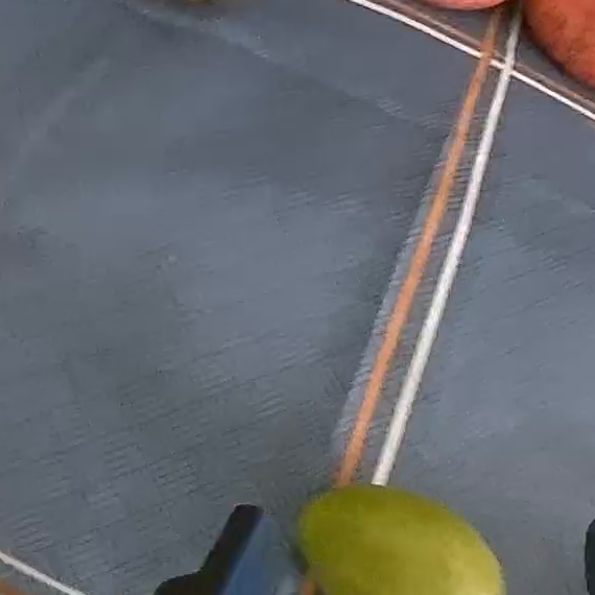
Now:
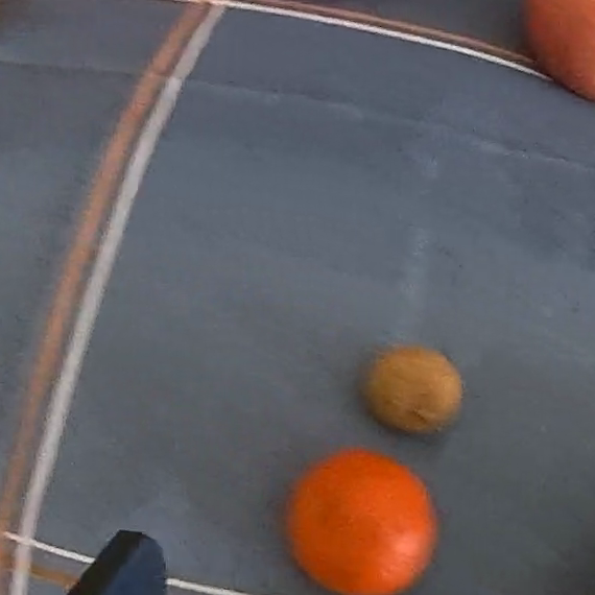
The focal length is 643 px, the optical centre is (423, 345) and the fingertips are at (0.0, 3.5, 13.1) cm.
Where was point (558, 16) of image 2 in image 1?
out of view
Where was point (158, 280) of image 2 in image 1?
[471, 392]
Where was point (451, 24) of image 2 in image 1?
out of view
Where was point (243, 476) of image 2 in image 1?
out of view
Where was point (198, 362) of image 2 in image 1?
[521, 492]
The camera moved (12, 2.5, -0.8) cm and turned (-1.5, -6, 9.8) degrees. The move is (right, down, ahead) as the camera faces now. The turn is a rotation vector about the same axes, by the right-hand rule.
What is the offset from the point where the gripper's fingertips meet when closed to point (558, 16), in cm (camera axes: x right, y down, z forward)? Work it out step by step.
Same point in image 1: out of view, so can't triangulate
Depth ≈ 22.2 cm
Right of the camera ≈ 5.3 cm
Down from the camera ≈ -12.8 cm
Offset = (right, down, depth) - fingertips = (5.3, -12.8, 22.2) - (0.0, 3.5, 13.1) = (5.3, -16.3, 9.1) cm
Is that point where the fingertips would close? no
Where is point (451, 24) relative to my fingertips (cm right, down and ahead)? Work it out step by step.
Same point in image 1: out of view, so can't triangulate
Depth ≈ 25.2 cm
Right of the camera ≈ 1.2 cm
Down from the camera ≈ -13.8 cm
Offset = (right, down, depth) - fingertips = (1.2, -13.8, 25.2) - (0.0, 3.5, 13.1) = (1.2, -17.3, 12.1) cm
Is that point where the fingertips would close? no
